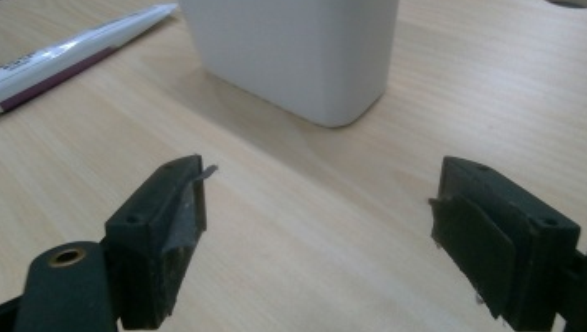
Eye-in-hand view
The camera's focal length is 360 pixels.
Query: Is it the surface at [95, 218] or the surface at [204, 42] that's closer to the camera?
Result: the surface at [95, 218]
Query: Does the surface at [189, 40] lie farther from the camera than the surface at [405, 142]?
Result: yep
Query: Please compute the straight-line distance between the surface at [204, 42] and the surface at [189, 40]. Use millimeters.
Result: roughly 80 mm
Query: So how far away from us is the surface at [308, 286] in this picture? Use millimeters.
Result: roughly 172 mm
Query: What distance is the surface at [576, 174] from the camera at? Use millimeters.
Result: roughly 198 mm
